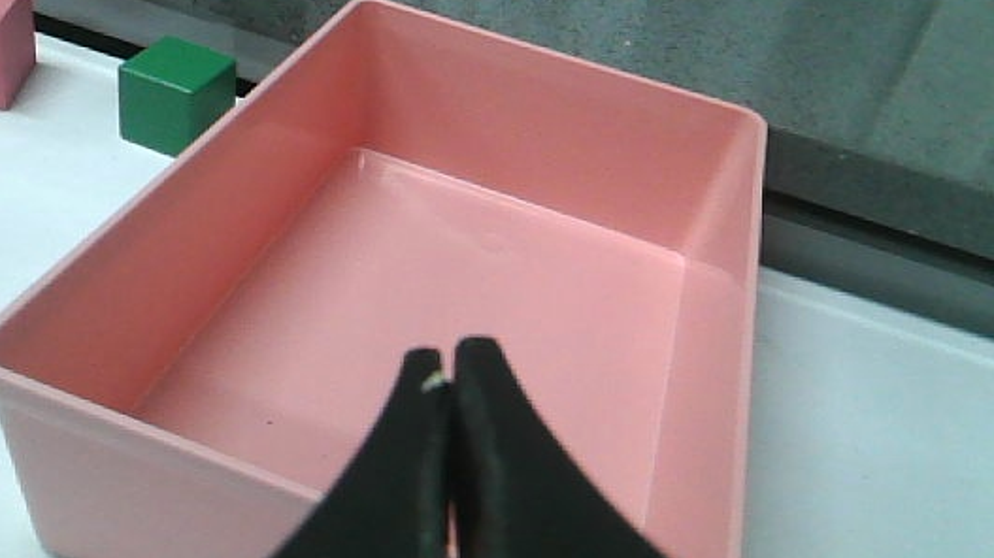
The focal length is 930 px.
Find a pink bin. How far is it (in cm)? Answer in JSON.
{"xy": [415, 261], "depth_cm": 50.0}
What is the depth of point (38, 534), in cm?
33.0
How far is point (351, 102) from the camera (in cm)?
54.6
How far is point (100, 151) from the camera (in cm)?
54.3
